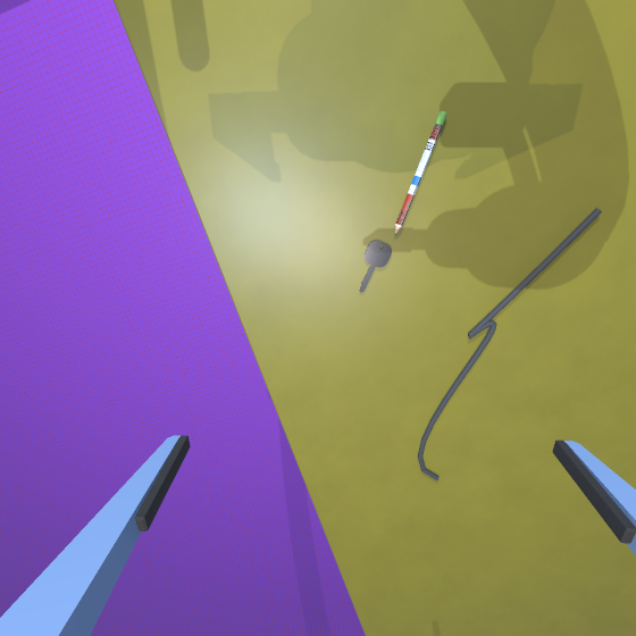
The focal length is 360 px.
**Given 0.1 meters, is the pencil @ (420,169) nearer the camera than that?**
no

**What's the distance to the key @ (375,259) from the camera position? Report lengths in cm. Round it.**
About 38 centimeters.

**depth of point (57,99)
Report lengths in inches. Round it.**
Somewhere near 44 inches.

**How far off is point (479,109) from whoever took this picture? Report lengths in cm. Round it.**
33 centimeters or so.

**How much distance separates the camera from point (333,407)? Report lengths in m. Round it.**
Depth: 0.45 meters.

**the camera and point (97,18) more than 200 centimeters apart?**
no

